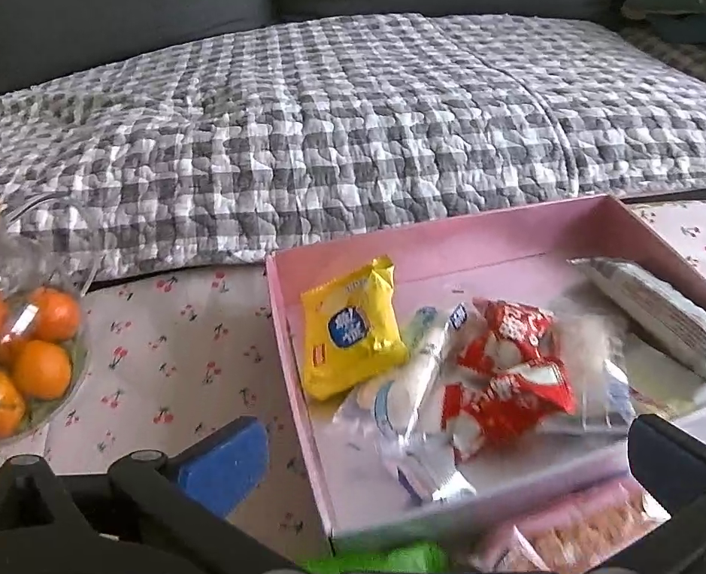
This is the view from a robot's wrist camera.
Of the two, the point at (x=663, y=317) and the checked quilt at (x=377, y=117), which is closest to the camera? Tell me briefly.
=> Closer: the point at (x=663, y=317)
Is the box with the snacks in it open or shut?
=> Open at the top
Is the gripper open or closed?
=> The gripper is open.
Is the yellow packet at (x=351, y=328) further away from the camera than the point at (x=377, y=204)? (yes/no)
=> no
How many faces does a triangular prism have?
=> A triangular prism has five faces.
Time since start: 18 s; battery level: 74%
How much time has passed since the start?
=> 18 s have passed since the start.
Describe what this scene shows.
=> A pink box holding several wrapped snacks, including a yellow packet and two red ones, sits on a cloth with a cherry print. Oranges in a clear container are on the left, and a black and white checked quilt lies behind. Dark gripper parts show at the bottom of the view.
